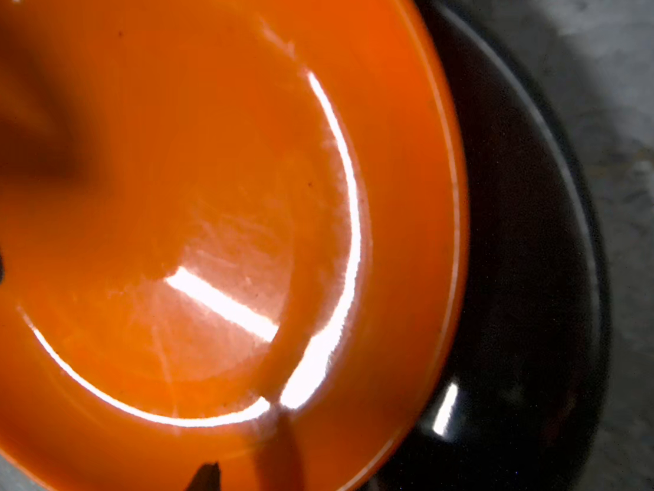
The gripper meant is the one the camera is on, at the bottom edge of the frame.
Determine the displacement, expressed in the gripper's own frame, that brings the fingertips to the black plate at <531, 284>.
5.2 centimeters right, 4.6 centimeters up and 1.0 centimeters forward
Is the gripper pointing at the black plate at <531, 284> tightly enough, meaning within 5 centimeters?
No
